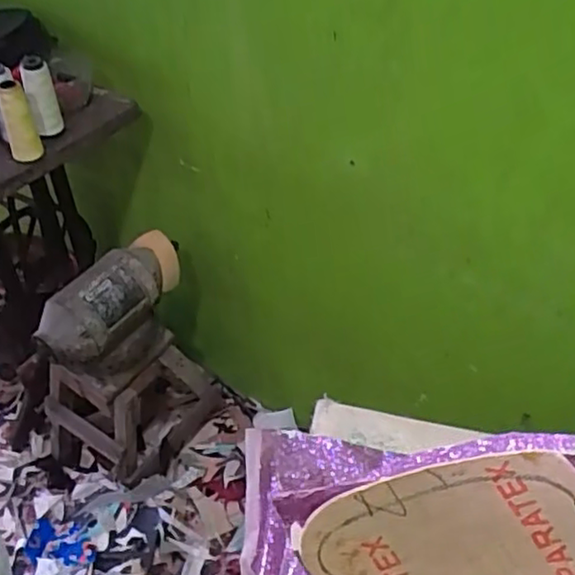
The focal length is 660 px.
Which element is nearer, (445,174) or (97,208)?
(445,174)

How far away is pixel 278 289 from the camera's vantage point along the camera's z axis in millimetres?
1479

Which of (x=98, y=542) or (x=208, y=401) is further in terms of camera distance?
(x=208, y=401)

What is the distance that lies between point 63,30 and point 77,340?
2.002ft

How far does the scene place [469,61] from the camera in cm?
98.6

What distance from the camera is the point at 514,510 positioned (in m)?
0.172

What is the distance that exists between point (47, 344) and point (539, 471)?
1.025m

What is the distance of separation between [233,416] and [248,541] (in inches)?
41.44

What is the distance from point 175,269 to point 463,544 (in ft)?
3.677

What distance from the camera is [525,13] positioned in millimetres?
900

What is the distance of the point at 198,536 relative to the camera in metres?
1.283

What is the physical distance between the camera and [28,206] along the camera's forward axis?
133.3cm

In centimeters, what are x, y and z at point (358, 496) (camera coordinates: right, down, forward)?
(1.8, 5.5, 17.2)

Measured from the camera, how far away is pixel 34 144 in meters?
1.027

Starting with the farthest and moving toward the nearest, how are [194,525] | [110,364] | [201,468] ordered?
[201,468], [194,525], [110,364]

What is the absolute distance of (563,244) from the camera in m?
0.882

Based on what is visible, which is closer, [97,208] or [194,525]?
[194,525]

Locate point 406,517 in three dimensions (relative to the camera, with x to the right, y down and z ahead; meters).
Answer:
(0.031, 0.061, 0.174)

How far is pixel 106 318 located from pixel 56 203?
34.2 centimetres

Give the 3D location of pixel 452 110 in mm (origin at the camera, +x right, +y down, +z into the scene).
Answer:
(268, -288, 1105)

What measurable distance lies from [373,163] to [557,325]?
18.07 inches

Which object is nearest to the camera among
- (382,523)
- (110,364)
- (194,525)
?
(382,523)

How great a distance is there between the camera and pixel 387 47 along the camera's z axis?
922 millimetres
